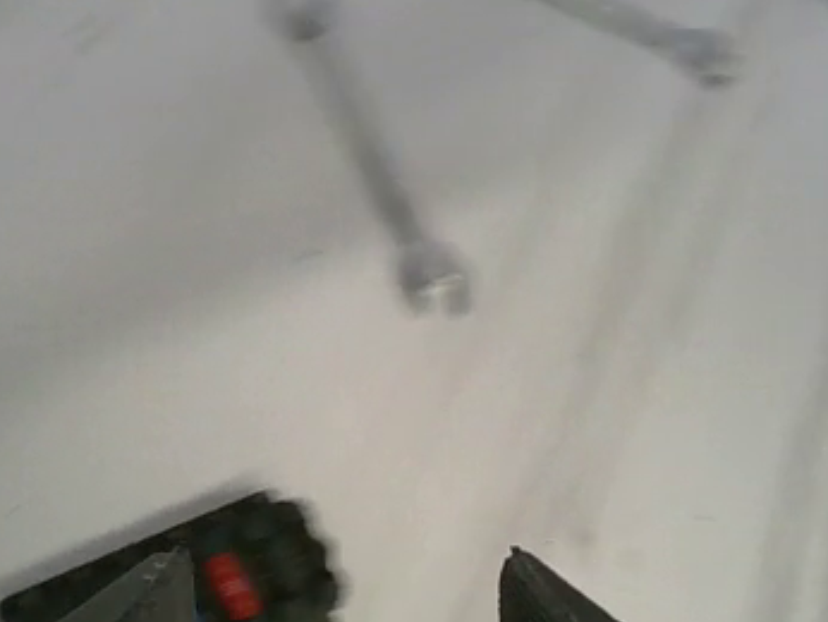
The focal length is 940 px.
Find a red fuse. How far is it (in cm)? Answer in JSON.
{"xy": [235, 592], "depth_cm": 26.3}
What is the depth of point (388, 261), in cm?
36.9
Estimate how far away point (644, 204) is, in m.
0.44
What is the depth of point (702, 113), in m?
0.49
